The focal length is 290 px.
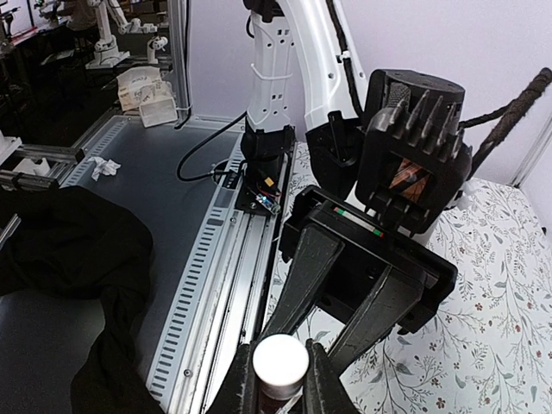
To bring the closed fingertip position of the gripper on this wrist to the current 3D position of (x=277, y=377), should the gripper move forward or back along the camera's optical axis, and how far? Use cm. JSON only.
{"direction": "back", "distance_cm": 2.4}

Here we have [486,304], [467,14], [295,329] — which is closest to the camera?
[295,329]

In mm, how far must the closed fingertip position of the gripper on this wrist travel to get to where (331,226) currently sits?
70

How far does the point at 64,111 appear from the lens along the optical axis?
88.43 inches

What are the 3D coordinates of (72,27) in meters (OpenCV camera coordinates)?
(-2.126, -1.852, 2.152)

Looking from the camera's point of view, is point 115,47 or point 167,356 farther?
point 115,47

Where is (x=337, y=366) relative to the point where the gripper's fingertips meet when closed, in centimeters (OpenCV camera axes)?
(2.3, 1.3, 1.3)

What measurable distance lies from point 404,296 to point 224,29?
2.177 ft

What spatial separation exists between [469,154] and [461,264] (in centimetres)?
52.7

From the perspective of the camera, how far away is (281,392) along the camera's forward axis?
7.3cm

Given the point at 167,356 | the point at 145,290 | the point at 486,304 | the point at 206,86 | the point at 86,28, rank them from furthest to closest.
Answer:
the point at 86,28
the point at 206,86
the point at 486,304
the point at 145,290
the point at 167,356

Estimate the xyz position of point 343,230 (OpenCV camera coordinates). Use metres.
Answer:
(0.033, 0.013, 0.143)

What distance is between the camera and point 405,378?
34.6 centimetres

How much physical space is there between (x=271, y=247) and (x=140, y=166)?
1.165 feet

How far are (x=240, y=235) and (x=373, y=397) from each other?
33.7 cm

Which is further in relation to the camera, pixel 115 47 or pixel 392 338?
pixel 115 47

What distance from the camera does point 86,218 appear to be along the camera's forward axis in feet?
1.410

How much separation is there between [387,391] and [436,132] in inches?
15.56

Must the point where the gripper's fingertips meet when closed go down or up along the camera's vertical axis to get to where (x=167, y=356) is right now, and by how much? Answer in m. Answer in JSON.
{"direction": "down", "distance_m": 0.156}

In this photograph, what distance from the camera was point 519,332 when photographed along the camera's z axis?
1.254 ft

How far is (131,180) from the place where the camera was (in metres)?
0.575

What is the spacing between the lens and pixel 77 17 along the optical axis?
6.821 ft

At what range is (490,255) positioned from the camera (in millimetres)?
506

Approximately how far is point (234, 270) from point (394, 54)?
0.568 metres

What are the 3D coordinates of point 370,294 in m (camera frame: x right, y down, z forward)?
(0.042, 0.040, 0.124)

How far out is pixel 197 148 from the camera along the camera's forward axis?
2.145ft

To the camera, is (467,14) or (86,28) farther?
(86,28)
